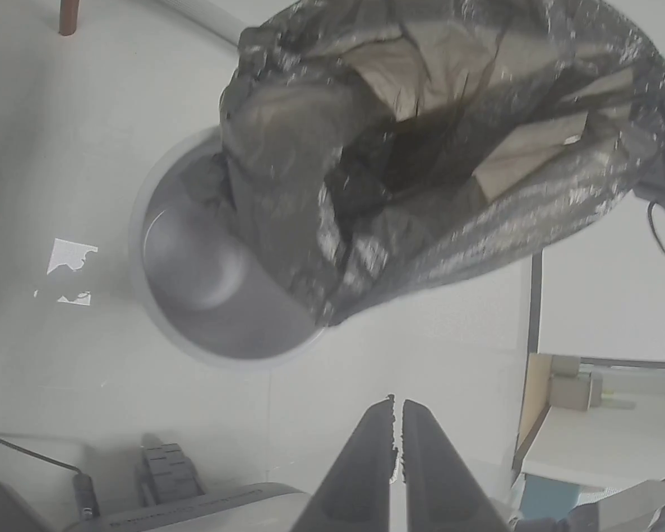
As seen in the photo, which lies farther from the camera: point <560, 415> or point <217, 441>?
Point <560, 415>.
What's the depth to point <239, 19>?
35.2 centimeters.
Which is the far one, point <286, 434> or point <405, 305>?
Point <405, 305>.
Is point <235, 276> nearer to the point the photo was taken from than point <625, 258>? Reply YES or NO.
YES.
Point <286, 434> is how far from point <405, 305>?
46.7 centimeters.
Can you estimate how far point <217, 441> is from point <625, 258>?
264.6 centimeters.
